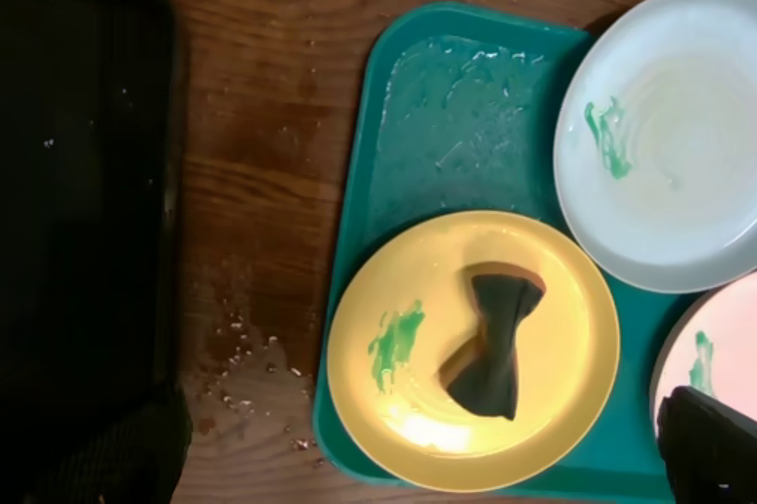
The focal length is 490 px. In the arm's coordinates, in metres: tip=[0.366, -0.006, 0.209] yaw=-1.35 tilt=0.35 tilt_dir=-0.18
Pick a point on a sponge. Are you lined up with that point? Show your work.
Sponge: at (494, 340)
Spot straight below the gripper: (378, 248)
Gap right in the picture: about 0.071 m
Gap up in the picture: about -0.056 m
Picture right, in the arm's axes = (cos(yaw), sin(yaw)) = (cos(-1.35), sin(-1.35)) = (0.219, -0.976)
Picture up, in the arm's axes = (-sin(yaw), cos(yaw)) = (0.976, 0.219)
Move = gap right * picture right + gap up * picture up = 0.071 * (0.219, -0.976) + (-0.056) * (0.976, 0.219) = (-0.039, -0.082) m
Goal = tip + move = (0.366, -0.006) + (-0.039, -0.082) = (0.327, -0.088) m
Length of the move = sqrt((-0.039)^2 + (-0.082)^2) = 0.091 m
Lined up (within 0.02 m)? 0.091 >= 0.02, so no
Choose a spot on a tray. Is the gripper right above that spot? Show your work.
Tray: at (425, 115)
Spot straight below the gripper: (378, 248)
Gap right in the picture: about 0.030 m
Gap up in the picture: about 0.079 m
Picture right, in the arm's axes = (cos(yaw), sin(yaw)) = (cos(-1.35), sin(-1.35)) = (0.219, -0.976)
Picture up, in the arm's axes = (-sin(yaw), cos(yaw)) = (0.976, 0.219)
Move = gap right * picture right + gap up * picture up = 0.030 * (0.219, -0.976) + 0.079 * (0.976, 0.219) = (0.084, -0.012) m
Goal = tip + move = (0.366, -0.006) + (0.084, -0.012) = (0.450, -0.018) m
Length of the move = sqrt(0.084^2 + (-0.012)^2) = 0.085 m
Lined up (within 0.02 m)? 0.085 >= 0.02, so no
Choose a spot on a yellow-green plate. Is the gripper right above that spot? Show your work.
Yellow-green plate: at (395, 356)
Spot straight below the gripper: (378, 248)
Gap right in the picture: about 0.012 m
Gap up in the picture: about -0.074 m
Picture right, in the arm's axes = (cos(yaw), sin(yaw)) = (cos(-1.35), sin(-1.35)) = (0.219, -0.976)
Picture up, in the arm's axes = (-sin(yaw), cos(yaw)) = (0.976, 0.219)
Move = gap right * picture right + gap up * picture up = 0.012 * (0.219, -0.976) + (-0.074) * (0.976, 0.219) = (-0.070, -0.028) m
Goal = tip + move = (0.366, -0.006) + (-0.070, -0.028) = (0.296, -0.034) m
Length of the move = sqrt((-0.070)^2 + (-0.028)^2) = 0.075 m
Lined up (within 0.02 m)? 0.075 >= 0.02, so no
